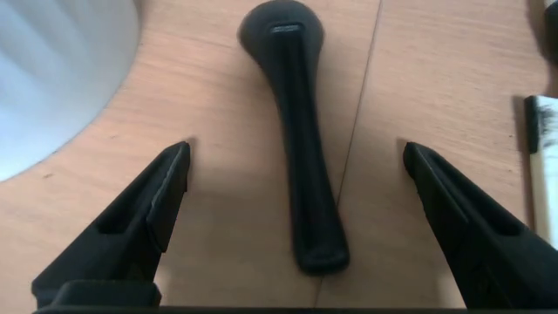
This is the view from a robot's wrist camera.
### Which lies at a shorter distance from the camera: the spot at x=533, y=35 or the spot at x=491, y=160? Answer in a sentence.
From the camera's viewpoint, the closer of the spot at x=533, y=35 and the spot at x=491, y=160 is the spot at x=491, y=160.

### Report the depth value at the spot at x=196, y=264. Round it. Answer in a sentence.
The estimated depth of the spot at x=196, y=264 from the camera is 12 centimetres.

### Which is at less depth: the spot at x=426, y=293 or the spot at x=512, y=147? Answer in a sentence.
Between the spot at x=426, y=293 and the spot at x=512, y=147, the lens is nearest to the spot at x=426, y=293.

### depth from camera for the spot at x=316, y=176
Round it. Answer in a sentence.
Measured from the camera, the spot at x=316, y=176 is 13 centimetres away.

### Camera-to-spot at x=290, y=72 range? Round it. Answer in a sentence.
The camera is separated from the spot at x=290, y=72 by 14 centimetres.

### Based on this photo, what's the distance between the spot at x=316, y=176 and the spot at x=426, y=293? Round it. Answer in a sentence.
In the real scene, the spot at x=316, y=176 and the spot at x=426, y=293 are separated by 7 centimetres, point to point.

